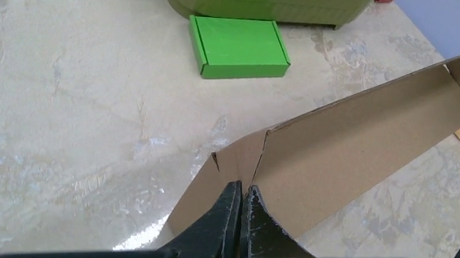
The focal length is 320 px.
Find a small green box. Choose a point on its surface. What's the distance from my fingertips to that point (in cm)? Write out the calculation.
Where the fingertips would meet: at (243, 190), depth: about 14.8 cm
Small green box: at (233, 48), depth: about 42.4 cm
Forward = object depth - fingertip depth = 42.4 - 14.8 = 27.6 cm
Right of the fingertips: about -2.9 cm
Down from the fingertips: about -14.5 cm
Distance = sqrt(forward^2 + right^2 + down^2) = sqrt(27.6^2 + (-2.9)^2 + (-14.5)^2) = 31.3 cm
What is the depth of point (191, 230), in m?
0.089
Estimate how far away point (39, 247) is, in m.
0.273
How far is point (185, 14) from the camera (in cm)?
44.0
